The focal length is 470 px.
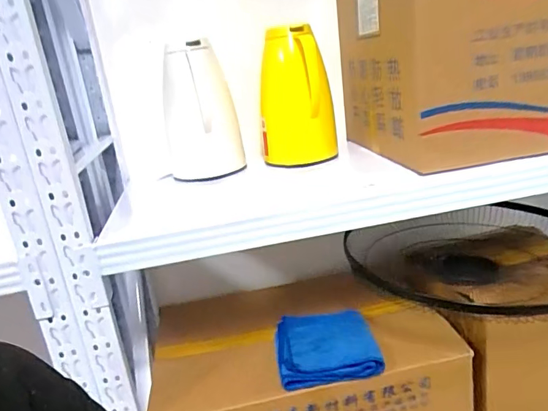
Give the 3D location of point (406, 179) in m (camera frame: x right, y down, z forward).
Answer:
(0.236, -0.046, 0.831)

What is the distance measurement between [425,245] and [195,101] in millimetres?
625

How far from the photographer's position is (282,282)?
3.918 ft

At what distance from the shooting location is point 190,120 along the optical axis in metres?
0.94

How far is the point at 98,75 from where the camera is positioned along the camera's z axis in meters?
1.00

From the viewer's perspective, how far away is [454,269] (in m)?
1.01

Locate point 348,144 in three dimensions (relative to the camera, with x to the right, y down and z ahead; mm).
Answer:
(176, -144, 1103)

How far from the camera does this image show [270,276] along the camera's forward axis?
1198 mm

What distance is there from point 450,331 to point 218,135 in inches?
23.20

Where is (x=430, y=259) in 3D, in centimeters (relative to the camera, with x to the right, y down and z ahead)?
(34.4, 12.0, 103.0)

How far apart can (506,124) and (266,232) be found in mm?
419

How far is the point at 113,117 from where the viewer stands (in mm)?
1045

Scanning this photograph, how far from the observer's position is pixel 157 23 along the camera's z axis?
1157 millimetres

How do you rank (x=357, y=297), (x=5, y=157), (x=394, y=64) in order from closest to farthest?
(x=5, y=157), (x=394, y=64), (x=357, y=297)

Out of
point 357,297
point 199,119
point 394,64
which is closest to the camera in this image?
point 394,64

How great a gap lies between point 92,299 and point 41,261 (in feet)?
0.29

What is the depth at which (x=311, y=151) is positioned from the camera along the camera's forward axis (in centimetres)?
122.6

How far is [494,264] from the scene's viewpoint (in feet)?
3.21

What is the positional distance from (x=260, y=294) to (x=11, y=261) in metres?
0.66

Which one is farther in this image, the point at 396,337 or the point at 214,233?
the point at 396,337

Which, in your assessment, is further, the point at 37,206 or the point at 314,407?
the point at 314,407

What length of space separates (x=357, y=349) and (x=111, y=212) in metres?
0.63

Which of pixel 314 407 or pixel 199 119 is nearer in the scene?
pixel 314 407
